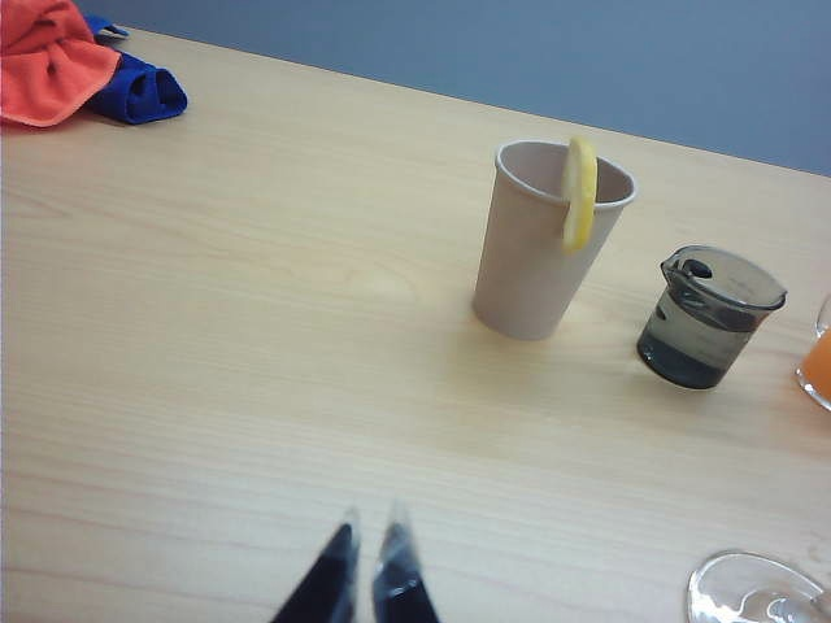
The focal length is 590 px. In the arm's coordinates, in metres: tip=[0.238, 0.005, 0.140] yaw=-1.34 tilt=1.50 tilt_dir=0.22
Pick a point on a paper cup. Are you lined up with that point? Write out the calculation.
Paper cup: pixel (544, 242)
Spot straight below the gripper: below the image
Gap right in the image ≈ 0.070 m
Gap up in the image ≈ 0.200 m
Image right, in the arm's axes = (cos(yaw), sin(yaw)) = (cos(-1.34), sin(-1.34)) = (0.229, -0.973)
Image up, in the arm's axes = (-sin(yaw), cos(yaw)) = (0.973, 0.229)
Move = gap right * image right + gap up * image up = 0.070 * (0.229, -0.973) + 0.200 * (0.973, 0.229) = (0.211, -0.022) m
Target = tip + move = (0.238, 0.005) + (0.211, -0.022) = (0.449, -0.017) m
Distance to move = sqrt(0.211^2 + (-0.022)^2) = 0.212 m
Lined up (within 0.02 m)? 0.212 >= 0.02, so no
